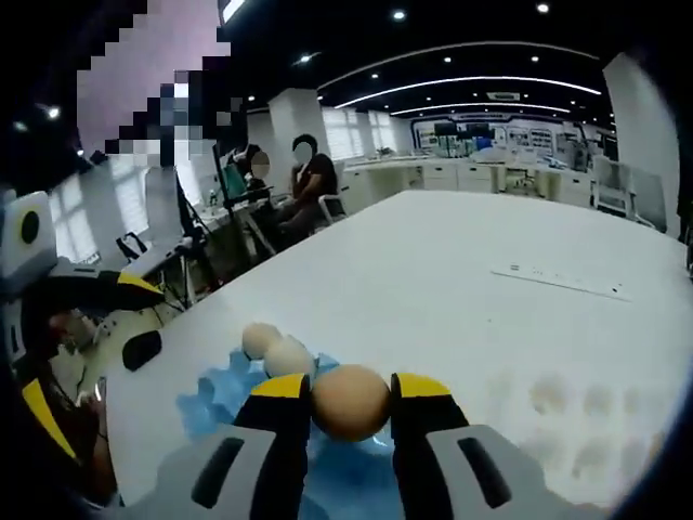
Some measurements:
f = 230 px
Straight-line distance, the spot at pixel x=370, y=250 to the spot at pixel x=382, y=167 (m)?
about 2.85 m
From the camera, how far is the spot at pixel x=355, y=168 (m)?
about 2.93 m
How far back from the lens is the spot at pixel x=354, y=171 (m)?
about 2.95 m
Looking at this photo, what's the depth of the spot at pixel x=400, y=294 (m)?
about 0.31 m
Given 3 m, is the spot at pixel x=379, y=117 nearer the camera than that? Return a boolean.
false
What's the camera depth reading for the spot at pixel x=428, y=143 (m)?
about 5.50 m
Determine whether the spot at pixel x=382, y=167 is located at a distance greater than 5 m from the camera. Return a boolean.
false
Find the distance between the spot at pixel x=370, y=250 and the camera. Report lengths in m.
about 0.46 m
